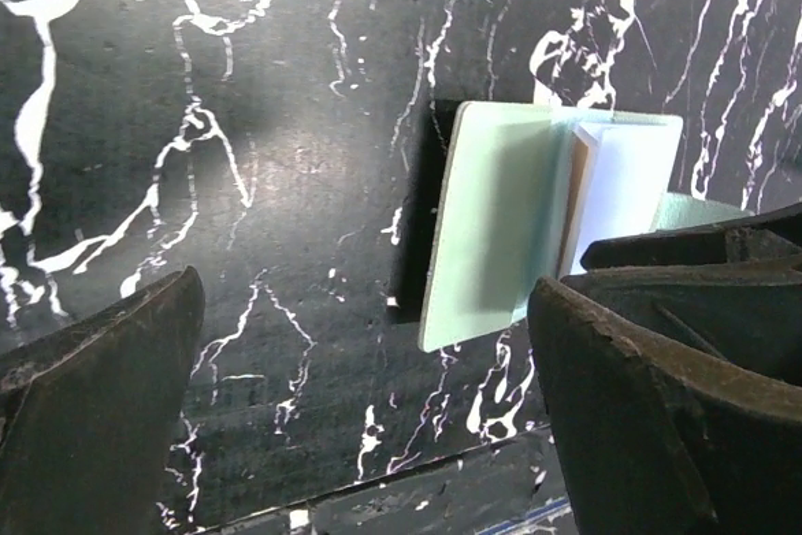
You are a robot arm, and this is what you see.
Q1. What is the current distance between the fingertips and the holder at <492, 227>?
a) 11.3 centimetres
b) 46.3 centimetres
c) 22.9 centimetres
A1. a

